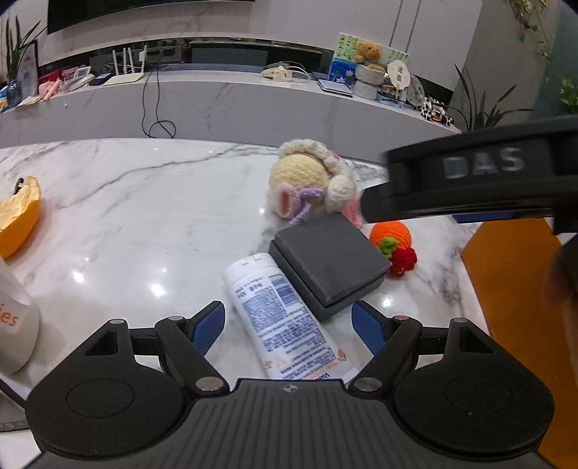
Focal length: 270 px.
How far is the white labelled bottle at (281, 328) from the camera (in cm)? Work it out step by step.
Actual size ≈ 4.5 cm
Opposite edges: (254, 349), (308, 308)
Size in the image = sqrt((308 - 254)^2 + (349 - 308)^2) = 68 px
Distance from the camera = focal length * actual size / size in the image = 270 * 4.5 / 68 = 17.9 cm
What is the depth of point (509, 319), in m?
0.186
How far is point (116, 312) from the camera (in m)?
0.171
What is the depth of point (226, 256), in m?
0.230
